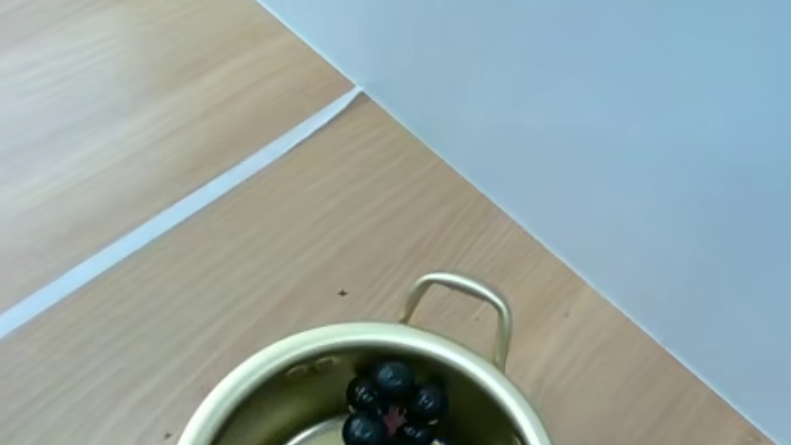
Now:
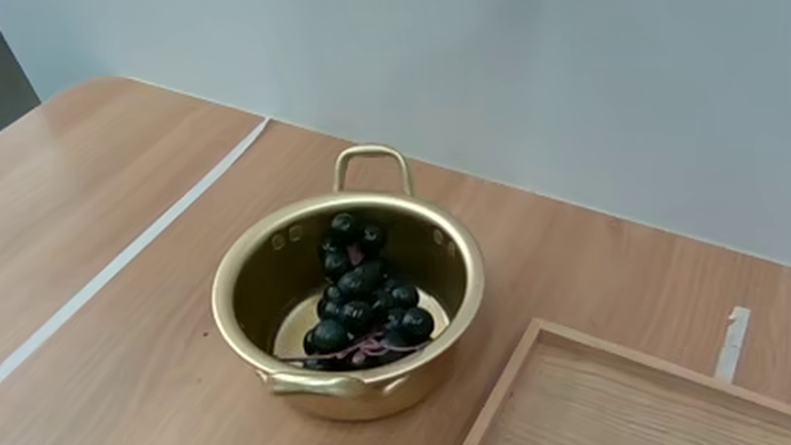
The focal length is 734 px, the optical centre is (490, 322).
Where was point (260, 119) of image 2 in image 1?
[348, 85]
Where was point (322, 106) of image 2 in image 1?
[432, 112]
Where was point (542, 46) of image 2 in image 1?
[772, 221]
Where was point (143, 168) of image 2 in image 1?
[174, 112]
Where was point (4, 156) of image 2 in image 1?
[0, 25]
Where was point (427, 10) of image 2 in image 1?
[627, 91]
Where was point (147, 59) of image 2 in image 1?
out of view
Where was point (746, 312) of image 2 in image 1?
out of view
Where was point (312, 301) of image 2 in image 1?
[321, 441]
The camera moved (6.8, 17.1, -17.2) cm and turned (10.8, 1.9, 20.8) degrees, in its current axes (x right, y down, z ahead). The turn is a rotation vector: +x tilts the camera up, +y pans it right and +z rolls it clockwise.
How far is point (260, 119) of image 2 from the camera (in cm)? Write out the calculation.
Same point in image 1: (348, 85)
Lens distortion: small
With the camera's turn undone = (348, 85) rotated by (-10.8, -1.9, -20.8) degrees = (280, 294)
Disparity in y = 294 - 119 = 175 px
Pixels from centre = 294 - 322 = -28 px
Depth = (focal length · move down - pixels from centre · move ahead) / disparity = (734 · 17.1 - (-28) · (-17.2)) / 175 = (12551.4 - 481.6) / 175 = 12069.8 / 175 = 69.0 cm
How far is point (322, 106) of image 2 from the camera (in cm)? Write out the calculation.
Same point in image 1: (432, 112)
Lens distortion: small
With the camera's turn undone = (432, 112) rotated by (-10.8, -1.9, -20.8) degrees = (366, 289)
Disparity in y = 289 - 106 = 183 px
Pixels from centre = 289 - 322 = -33 px
Depth = (focal length · move down - pixels from centre · move ahead) / disparity = (734 · 17.1 - (-33) · (-17.2)) / 183 = (12551.4 - 567.6) / 183 = 11983.8 / 183 = 65.5 cm
